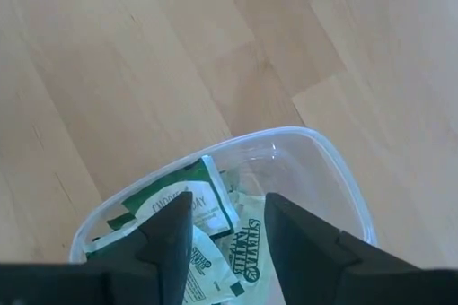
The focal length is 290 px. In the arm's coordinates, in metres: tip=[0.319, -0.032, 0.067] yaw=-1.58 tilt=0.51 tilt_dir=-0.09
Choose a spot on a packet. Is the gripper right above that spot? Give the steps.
Packet: at (197, 178)
Spot straight below the gripper: (219, 209)
Gap right in the image ≈ -0.011 m
Gap up in the image ≈ 0.016 m
Image right, in the arm's axes = (cos(yaw), sin(yaw)) = (cos(-1.58), sin(-1.58)) = (-0.009, -1.000)
Image up, in the arm's axes = (-sin(yaw), cos(yaw)) = (1.000, -0.009)
Move = gap right × image right + gap up × image up = -0.011 × (-0.009, -1.000) + 0.016 × (1.000, -0.009) = (0.016, 0.011) m
New position = tip + move = (0.319, -0.032) + (0.016, 0.011) = (0.335, -0.021) m
Distance to move = √(0.016² + 0.011²) = 0.019 m
Lined up (within 0.02 m)? 0.019 < 0.02, so yes
